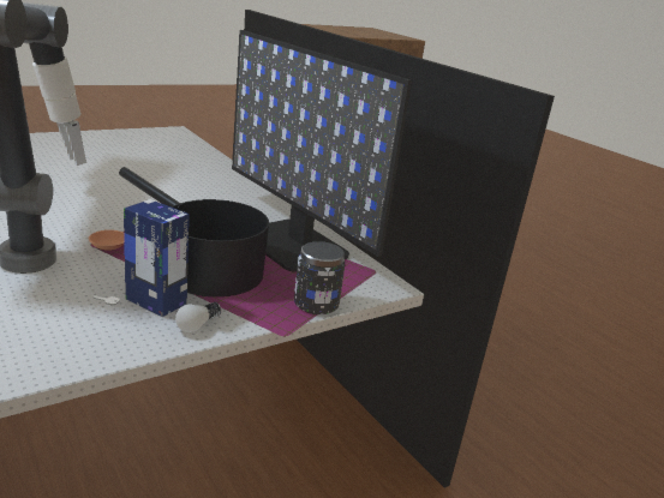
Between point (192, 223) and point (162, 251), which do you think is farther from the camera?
point (192, 223)

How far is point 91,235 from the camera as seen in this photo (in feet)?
4.129

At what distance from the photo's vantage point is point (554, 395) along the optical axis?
2.052 m

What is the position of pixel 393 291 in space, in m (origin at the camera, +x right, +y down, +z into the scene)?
(0.122, 0.084, 1.242)

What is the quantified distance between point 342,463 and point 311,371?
403mm

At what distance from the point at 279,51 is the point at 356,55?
0.430m

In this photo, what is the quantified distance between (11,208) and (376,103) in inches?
26.41

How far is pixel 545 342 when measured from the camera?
7.702 ft

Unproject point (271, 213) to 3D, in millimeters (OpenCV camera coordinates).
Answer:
(-149, -89, 1533)

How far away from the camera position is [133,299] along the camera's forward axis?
107.9cm

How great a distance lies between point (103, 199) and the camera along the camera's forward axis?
1.481 metres

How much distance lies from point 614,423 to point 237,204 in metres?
1.435

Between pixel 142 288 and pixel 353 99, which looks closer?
pixel 142 288

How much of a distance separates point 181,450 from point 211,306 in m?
0.755

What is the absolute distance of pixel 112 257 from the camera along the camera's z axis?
122.6 cm

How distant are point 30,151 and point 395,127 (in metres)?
0.632

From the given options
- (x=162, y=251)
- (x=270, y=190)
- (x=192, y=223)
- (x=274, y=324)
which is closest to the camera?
(x=162, y=251)

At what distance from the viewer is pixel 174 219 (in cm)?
100.2

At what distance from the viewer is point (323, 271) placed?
42.48 inches

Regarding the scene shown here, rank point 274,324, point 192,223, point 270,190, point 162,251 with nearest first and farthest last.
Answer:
point 162,251 → point 274,324 → point 192,223 → point 270,190

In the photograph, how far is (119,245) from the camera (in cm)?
124.0

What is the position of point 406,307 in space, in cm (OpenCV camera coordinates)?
(14.8, 11.7, 123.5)

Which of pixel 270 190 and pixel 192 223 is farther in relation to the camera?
pixel 270 190
